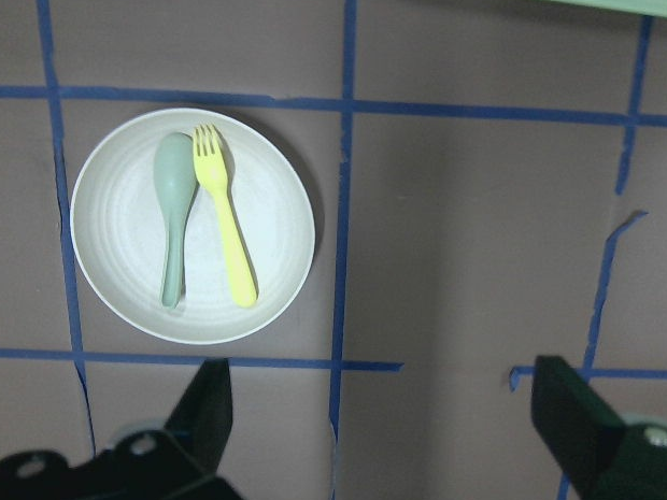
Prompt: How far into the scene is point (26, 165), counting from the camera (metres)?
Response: 0.429m

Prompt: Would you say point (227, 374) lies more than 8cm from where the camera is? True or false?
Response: true

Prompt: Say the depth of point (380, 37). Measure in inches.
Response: 15.7in

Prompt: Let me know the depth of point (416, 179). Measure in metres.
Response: 0.431m

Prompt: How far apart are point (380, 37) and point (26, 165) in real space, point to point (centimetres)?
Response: 31.4cm

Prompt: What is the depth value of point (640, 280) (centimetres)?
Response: 45.6cm

